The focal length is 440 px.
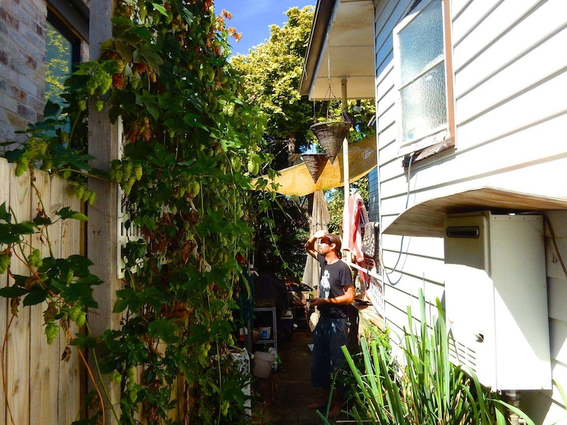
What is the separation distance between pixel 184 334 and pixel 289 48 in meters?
15.2

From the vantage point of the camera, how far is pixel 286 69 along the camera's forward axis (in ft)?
50.0

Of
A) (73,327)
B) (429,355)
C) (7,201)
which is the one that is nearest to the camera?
(7,201)

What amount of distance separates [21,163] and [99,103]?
0.46 meters

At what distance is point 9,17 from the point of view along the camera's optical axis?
2.53 m

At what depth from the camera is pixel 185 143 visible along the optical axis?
211 centimetres

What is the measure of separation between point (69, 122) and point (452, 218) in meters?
1.78

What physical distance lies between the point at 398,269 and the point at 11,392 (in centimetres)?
352

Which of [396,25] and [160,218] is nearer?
[160,218]

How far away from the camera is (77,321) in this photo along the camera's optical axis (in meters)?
1.23

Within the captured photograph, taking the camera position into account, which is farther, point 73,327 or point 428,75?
point 428,75

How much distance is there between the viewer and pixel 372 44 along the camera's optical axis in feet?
18.8

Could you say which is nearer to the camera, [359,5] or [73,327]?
[73,327]

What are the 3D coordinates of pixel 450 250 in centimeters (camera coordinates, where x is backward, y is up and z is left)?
(-225, -20, -85)

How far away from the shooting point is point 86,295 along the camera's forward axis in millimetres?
1246

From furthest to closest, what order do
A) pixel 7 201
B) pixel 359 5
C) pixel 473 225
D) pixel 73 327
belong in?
pixel 359 5, pixel 473 225, pixel 73 327, pixel 7 201

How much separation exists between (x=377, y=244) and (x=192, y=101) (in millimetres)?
4574

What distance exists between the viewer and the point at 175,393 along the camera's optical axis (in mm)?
2512

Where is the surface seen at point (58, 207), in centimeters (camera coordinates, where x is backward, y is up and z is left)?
(-145, 2, 76)

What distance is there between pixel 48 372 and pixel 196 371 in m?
0.75

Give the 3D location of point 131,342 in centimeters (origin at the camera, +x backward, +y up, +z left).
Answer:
(-159, -48, 56)

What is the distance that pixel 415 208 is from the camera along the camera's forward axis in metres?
2.09

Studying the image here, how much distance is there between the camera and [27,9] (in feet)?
9.03
